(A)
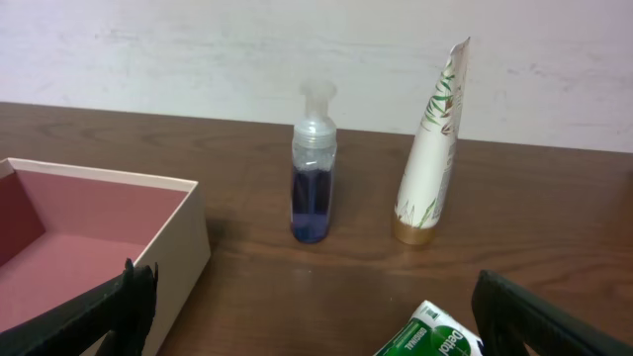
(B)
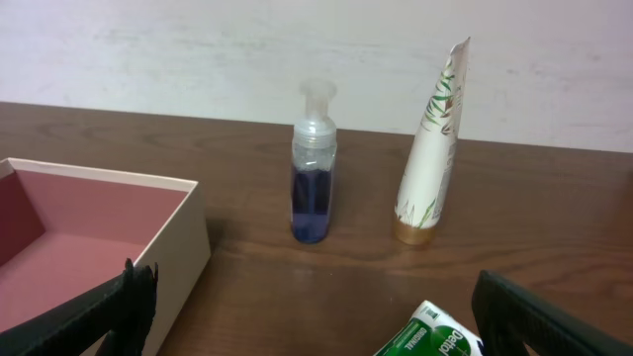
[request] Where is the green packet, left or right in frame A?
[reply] right
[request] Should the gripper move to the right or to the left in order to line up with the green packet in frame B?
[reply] right
